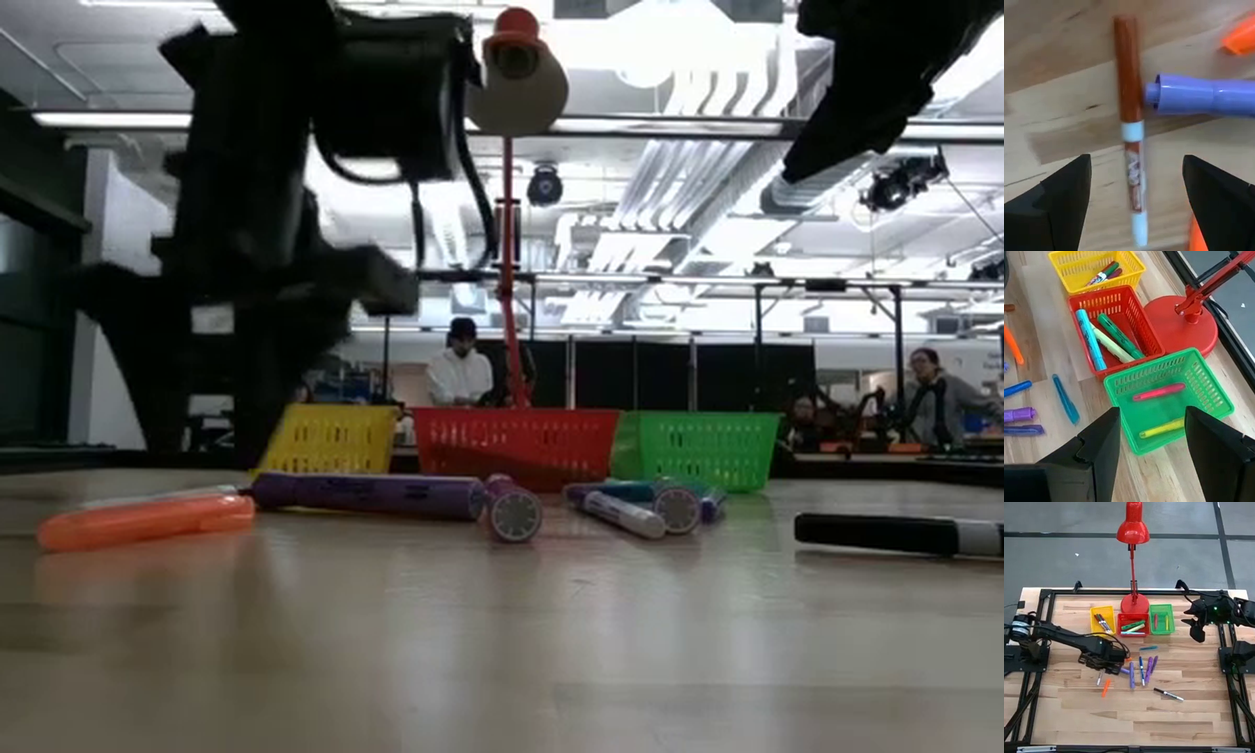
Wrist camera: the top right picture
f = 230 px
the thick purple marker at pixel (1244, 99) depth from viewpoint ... 10.2 cm
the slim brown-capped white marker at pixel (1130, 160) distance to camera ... 12.2 cm
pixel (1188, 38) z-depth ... 10.4 cm
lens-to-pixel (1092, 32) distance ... 10.1 cm
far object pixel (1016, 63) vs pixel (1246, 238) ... Pixel (1016, 63)
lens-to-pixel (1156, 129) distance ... 12.3 cm
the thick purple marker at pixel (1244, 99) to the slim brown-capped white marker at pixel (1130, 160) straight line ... 6.3 cm
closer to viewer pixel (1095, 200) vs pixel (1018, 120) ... Pixel (1018, 120)
